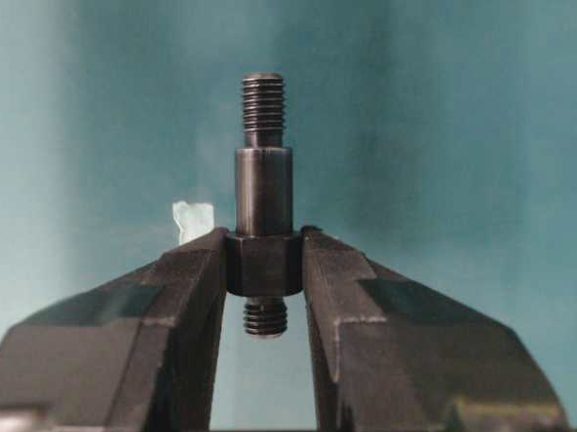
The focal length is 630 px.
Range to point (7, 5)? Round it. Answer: 17 cm
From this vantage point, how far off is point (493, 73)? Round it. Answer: 18 cm
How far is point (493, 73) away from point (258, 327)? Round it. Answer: 10 cm
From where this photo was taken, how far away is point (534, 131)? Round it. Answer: 19 cm
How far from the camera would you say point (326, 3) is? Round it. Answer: 17 cm
